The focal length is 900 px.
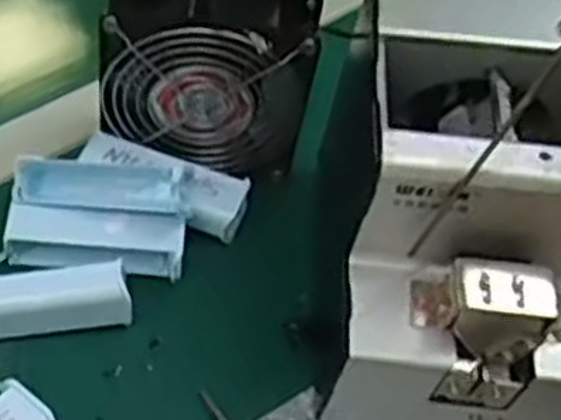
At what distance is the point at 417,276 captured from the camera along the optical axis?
1.447 feet

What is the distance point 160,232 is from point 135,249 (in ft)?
0.06

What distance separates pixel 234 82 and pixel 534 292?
0.20 meters

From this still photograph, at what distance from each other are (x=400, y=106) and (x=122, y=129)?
0.16 meters

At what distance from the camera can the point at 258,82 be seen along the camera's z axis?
20.35 inches

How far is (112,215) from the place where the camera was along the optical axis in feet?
1.68

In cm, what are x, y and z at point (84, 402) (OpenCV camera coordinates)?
(-10.2, 10.1, 46.3)

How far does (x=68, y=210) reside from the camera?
0.51m

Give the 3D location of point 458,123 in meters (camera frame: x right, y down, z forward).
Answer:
(0.086, -0.042, 0.475)

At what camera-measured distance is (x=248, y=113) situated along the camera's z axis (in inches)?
20.88

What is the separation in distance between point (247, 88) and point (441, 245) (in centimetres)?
14.0

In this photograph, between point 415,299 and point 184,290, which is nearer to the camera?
point 415,299

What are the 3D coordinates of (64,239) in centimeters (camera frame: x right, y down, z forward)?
(-12.3, 1.6, 50.6)

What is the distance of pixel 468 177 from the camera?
15.81 inches

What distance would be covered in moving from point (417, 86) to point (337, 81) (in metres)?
0.05

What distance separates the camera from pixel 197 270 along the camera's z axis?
1.725 ft

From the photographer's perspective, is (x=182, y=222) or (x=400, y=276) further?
(x=182, y=222)

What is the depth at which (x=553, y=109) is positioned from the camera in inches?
19.21

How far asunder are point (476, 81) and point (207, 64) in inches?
5.51

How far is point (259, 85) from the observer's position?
1.712 ft

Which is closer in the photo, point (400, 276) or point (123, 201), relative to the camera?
point (400, 276)
